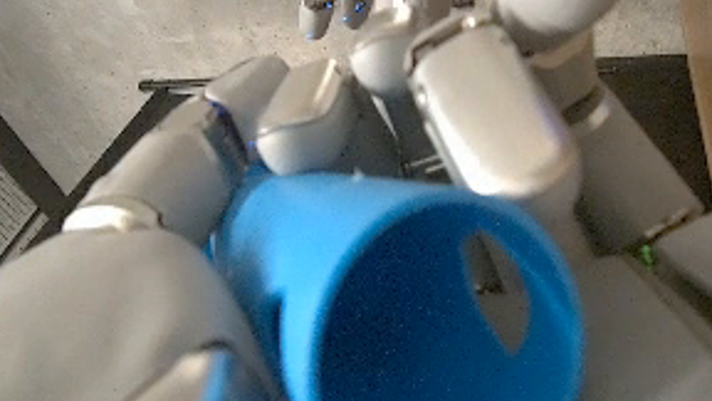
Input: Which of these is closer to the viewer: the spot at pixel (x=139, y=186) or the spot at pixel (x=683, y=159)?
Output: spot at pixel (x=139, y=186)
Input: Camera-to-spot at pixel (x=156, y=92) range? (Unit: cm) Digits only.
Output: 102.6
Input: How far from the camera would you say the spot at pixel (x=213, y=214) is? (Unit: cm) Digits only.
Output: 10.6
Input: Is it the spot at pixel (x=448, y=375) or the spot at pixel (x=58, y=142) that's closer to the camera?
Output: spot at pixel (x=448, y=375)
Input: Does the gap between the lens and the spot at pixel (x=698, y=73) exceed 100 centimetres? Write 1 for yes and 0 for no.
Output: 0
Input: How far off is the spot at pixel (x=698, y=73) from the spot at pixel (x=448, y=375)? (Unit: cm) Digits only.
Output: 74.5
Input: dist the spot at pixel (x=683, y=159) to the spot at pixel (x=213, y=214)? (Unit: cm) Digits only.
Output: 68.5
